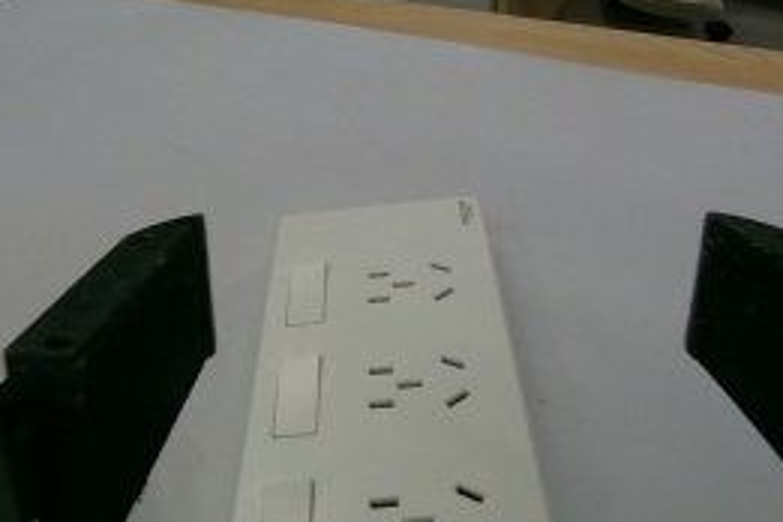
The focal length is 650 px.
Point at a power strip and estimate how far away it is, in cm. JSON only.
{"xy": [388, 469], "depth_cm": 18.3}
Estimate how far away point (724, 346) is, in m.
0.092
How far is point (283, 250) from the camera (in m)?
0.261
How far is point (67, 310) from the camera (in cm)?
7.4
